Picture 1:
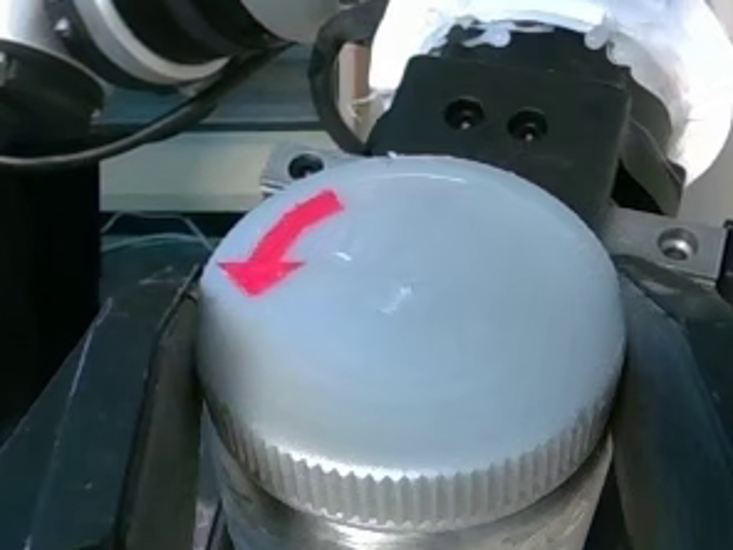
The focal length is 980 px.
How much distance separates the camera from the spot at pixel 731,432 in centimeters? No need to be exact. 9
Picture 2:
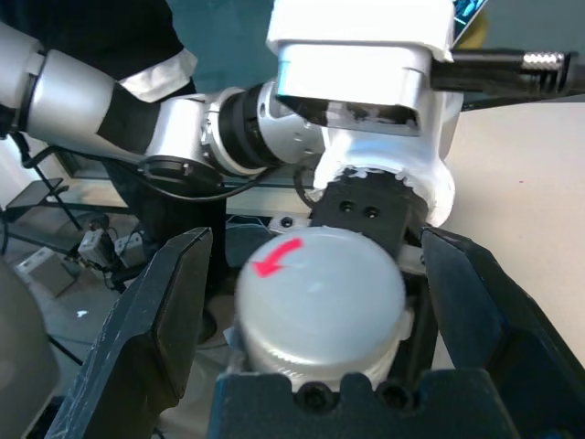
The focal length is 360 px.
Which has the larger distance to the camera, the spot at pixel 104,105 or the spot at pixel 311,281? spot at pixel 104,105
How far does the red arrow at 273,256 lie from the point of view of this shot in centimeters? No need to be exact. 12
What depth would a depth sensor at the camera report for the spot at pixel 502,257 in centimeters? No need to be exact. 36
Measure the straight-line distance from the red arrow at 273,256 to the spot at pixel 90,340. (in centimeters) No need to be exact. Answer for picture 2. 130
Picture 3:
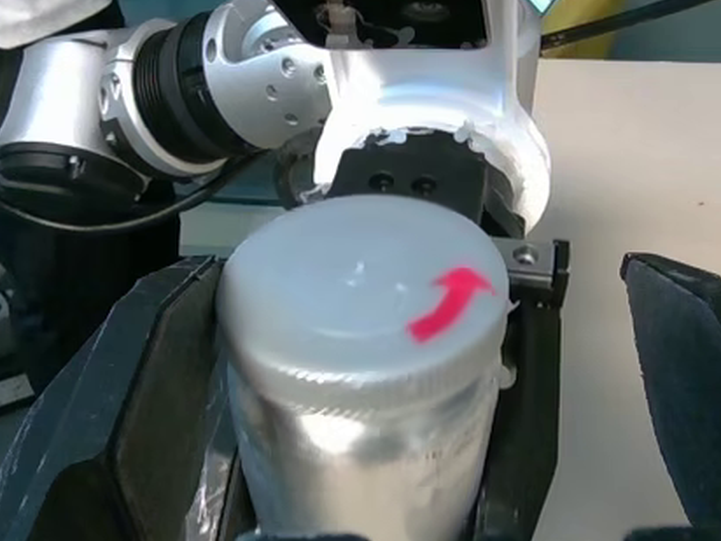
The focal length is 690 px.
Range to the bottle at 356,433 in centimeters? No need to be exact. 11
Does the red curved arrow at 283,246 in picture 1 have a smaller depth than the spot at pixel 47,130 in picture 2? yes
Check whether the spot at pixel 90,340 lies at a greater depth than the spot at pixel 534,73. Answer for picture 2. yes
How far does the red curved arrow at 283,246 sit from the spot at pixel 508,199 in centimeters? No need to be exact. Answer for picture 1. 3
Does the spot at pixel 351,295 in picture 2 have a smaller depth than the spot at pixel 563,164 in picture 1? yes
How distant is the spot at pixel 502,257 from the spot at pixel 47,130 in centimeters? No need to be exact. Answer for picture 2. 43
